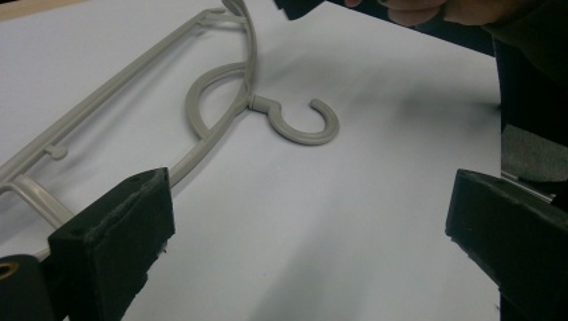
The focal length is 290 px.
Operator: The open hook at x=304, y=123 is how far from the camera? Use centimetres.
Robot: Approx. 27.0 centimetres
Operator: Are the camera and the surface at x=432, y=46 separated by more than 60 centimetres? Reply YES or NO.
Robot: NO
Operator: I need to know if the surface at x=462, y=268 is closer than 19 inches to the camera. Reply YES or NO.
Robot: YES
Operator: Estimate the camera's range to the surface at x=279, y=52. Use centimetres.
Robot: Approx. 35.3 centimetres
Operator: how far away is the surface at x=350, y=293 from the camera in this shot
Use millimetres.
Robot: Approx. 170 millimetres
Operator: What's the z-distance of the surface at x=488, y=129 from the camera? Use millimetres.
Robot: Approx. 312 millimetres
